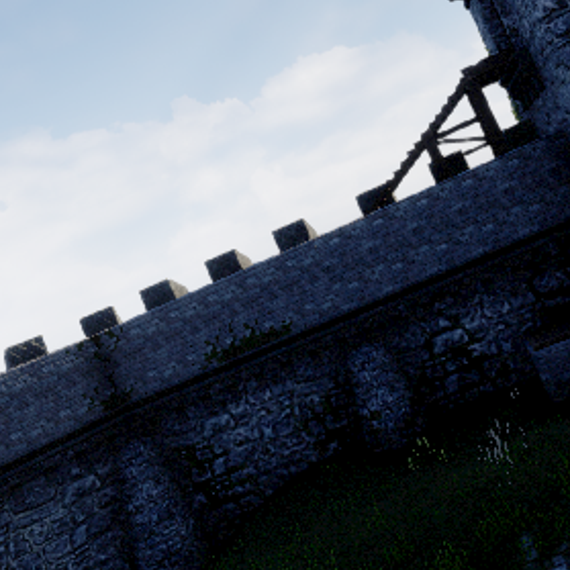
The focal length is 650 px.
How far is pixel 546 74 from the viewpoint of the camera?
57.4 ft

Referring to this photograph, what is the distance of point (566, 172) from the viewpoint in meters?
18.7

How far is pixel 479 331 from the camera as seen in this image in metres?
20.4

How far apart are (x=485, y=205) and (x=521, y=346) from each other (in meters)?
4.51

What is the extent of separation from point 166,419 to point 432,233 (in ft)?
35.7

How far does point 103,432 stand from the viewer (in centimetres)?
2290

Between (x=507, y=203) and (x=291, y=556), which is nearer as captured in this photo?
(x=291, y=556)

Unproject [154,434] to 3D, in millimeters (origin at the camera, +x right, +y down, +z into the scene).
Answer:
(-4270, 4780, 23189)

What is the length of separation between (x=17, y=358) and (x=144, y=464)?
23.3 ft

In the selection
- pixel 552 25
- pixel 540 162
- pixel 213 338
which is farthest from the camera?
pixel 213 338

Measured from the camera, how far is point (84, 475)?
22.7 m

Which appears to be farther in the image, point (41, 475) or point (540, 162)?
point (41, 475)

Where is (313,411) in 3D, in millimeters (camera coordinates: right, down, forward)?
(1001, 3942, 21953)

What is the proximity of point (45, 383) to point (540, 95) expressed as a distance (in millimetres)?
18165

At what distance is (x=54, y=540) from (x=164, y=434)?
4.30 meters

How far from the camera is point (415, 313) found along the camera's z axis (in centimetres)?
2079

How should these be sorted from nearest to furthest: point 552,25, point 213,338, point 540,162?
point 552,25 → point 540,162 → point 213,338

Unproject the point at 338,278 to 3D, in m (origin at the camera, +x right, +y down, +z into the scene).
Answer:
(1.73, -0.30, 20.77)

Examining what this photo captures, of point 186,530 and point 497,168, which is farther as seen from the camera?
point 186,530

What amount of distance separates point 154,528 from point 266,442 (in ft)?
13.8

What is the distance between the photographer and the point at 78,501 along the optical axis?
22461 millimetres

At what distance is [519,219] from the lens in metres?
19.2

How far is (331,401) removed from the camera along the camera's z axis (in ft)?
71.4
